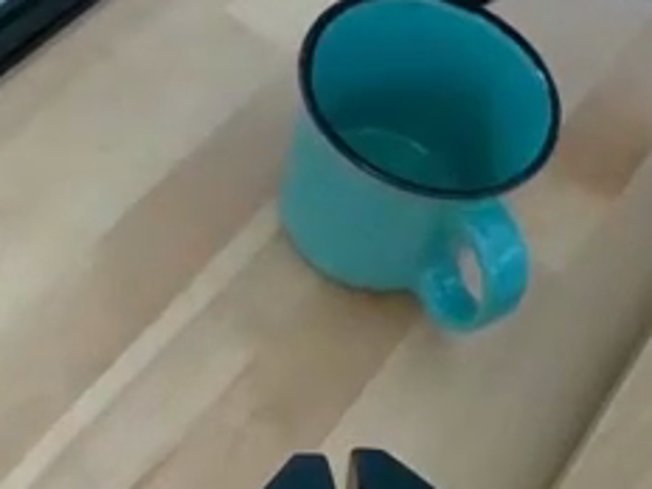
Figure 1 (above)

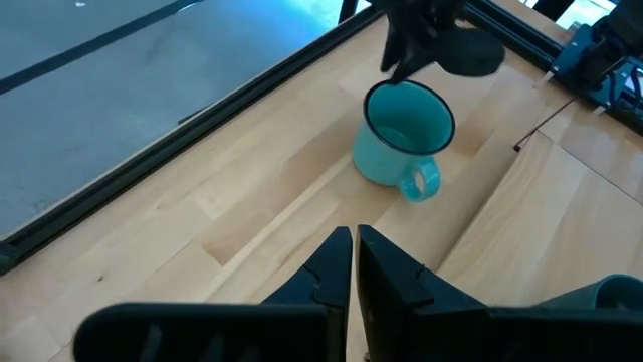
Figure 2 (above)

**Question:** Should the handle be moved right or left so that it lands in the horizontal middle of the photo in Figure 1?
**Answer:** left

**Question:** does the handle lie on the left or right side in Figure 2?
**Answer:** right

